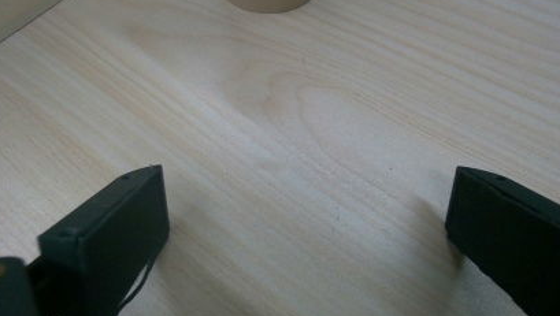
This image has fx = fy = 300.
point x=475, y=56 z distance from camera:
5 in
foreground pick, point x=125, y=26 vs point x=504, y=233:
point x=504, y=233
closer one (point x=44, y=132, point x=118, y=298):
point x=118, y=298
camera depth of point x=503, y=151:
4 in
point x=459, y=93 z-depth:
5 in
